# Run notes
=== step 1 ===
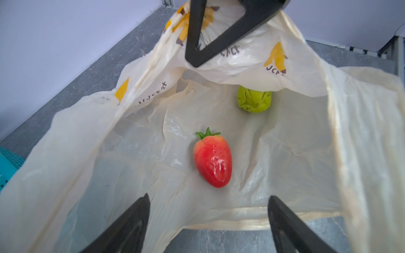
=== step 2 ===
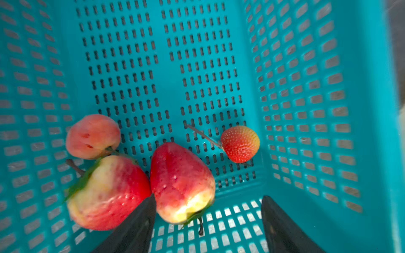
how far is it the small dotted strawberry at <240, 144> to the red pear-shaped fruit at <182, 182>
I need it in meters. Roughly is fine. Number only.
0.06
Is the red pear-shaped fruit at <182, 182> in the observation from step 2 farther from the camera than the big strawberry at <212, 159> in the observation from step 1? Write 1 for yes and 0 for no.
0
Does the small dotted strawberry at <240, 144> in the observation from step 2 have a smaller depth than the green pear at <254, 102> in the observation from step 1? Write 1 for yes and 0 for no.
1
